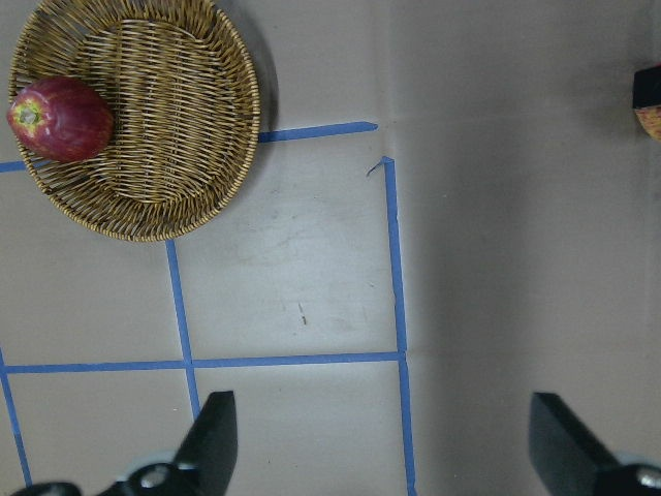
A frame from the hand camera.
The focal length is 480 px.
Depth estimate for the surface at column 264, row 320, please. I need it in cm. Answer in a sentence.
Along the camera's viewing axis, the surface at column 264, row 320 is 51.9 centimeters out.

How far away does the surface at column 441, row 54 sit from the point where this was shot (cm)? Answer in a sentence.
From where the picture was taken, the surface at column 441, row 54 is about 44.2 centimeters away.

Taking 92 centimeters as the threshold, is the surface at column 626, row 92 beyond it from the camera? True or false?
False.

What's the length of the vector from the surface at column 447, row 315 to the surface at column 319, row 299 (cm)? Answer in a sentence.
In the real scene, the surface at column 447, row 315 and the surface at column 319, row 299 are separated by 13.3 centimeters, point to point.

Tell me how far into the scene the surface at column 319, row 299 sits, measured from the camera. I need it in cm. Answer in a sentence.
The surface at column 319, row 299 lies at roughly 50.7 centimeters from the camera.

